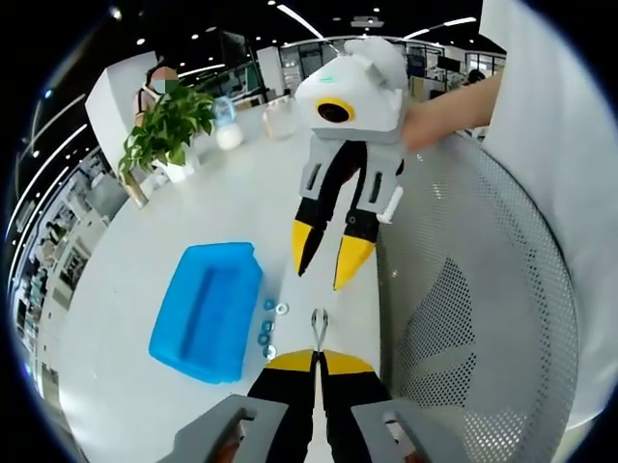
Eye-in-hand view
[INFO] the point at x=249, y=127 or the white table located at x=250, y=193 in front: The white table located at x=250, y=193
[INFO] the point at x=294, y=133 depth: 62.3 centimeters
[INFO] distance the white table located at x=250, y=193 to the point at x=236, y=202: 3.7 centimeters
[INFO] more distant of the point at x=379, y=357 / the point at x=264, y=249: The point at x=264, y=249
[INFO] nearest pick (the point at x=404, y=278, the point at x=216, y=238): The point at x=404, y=278
